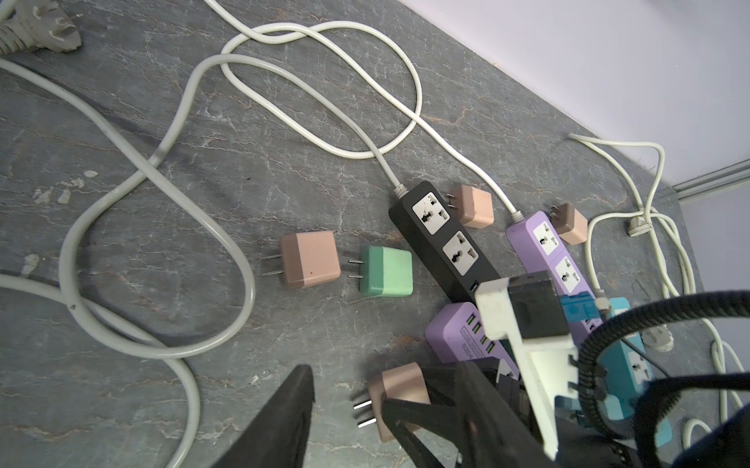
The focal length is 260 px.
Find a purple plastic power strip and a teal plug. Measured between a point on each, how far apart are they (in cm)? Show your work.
Purple plastic power strip: pixel (454, 334), depth ~ 24.7 cm
Teal plug: pixel (384, 275), depth ~ 24.0 cm
Difference in the image plane ~ 8.4 cm
Depth difference = 24.7 - 24.0 = 0.7 cm
Total distance = sqrt(difference in the image plane**2 + depth difference**2) = sqrt(8.4**2 + 0.7**2) = 8.4 cm
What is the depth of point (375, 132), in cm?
32.1
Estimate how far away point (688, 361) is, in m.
0.44
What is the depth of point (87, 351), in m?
0.17
